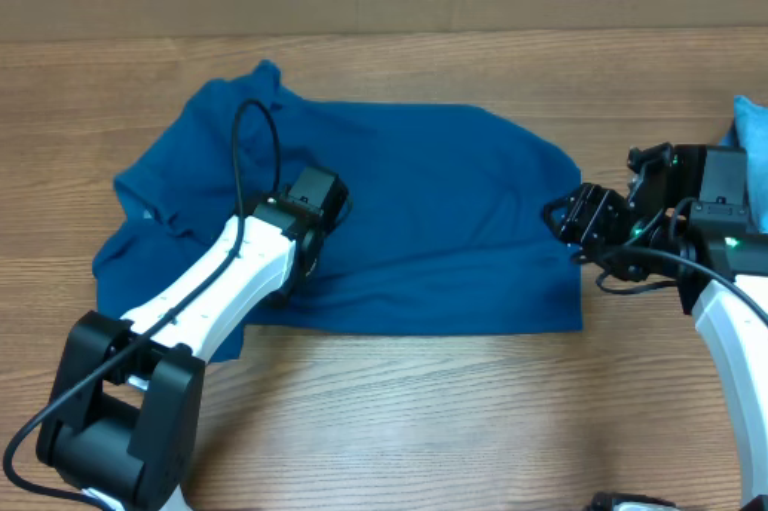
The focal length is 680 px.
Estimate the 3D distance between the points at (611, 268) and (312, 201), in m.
0.321
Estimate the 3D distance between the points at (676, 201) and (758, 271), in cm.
11.6
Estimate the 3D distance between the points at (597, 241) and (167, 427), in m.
0.465
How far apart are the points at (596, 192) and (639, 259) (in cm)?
8.3
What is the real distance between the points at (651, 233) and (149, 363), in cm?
47.1
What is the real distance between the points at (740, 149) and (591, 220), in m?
0.149
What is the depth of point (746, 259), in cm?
52.7
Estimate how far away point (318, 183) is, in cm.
70.3
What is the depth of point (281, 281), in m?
0.613
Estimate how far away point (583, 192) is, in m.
0.703
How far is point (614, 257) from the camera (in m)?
0.690
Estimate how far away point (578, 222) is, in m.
0.703
